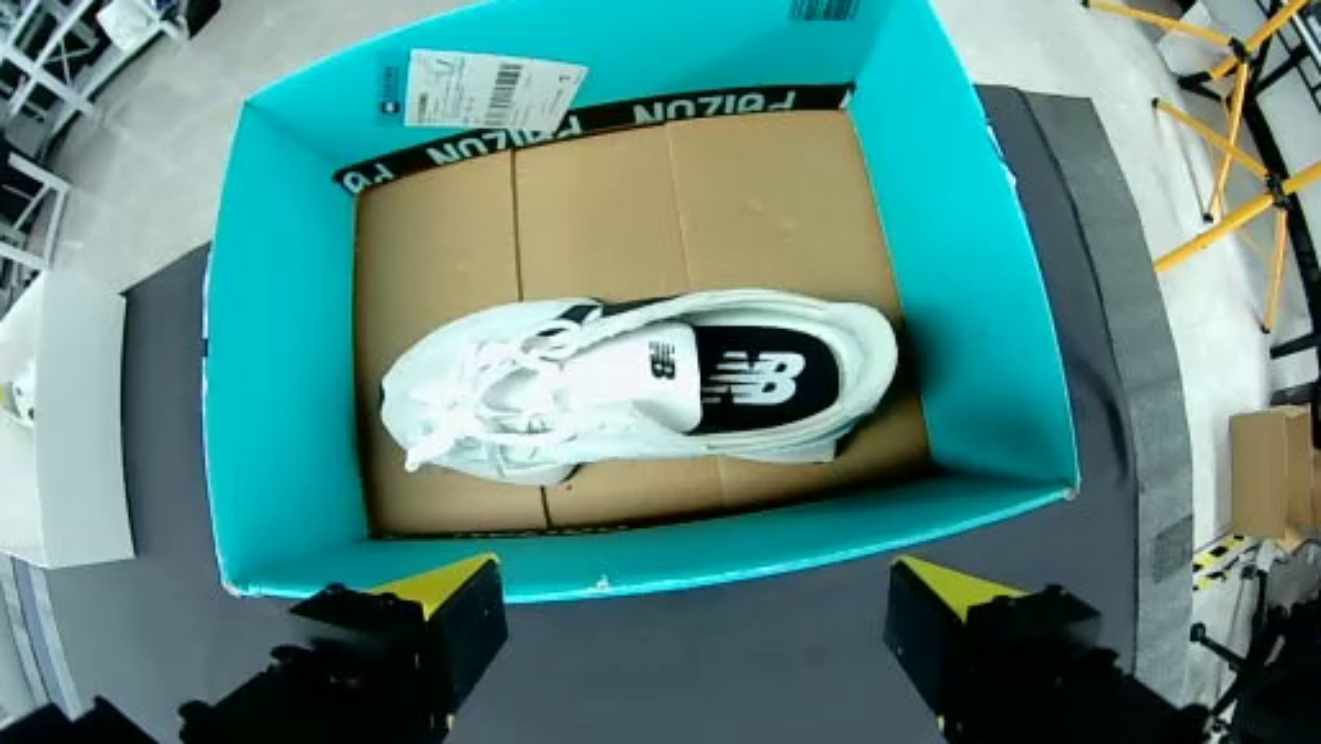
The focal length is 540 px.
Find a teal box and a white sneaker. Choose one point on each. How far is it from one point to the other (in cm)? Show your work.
Teal box: at (737, 26), depth ≈ 26.7 cm
White sneaker: at (519, 391), depth ≈ 25.7 cm
Gap across the image ≈ 23.7 cm
Depth gap = 26.7 - 25.7 = 1.0 cm
Distance = √(gap across the image² + depth gap²) = √(23.7² + 1.0²) = 23.7 cm
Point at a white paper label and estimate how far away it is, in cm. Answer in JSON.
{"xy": [457, 85], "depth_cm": 27.2}
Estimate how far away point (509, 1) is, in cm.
21.8
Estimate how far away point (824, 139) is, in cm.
36.5
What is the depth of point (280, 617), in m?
0.315
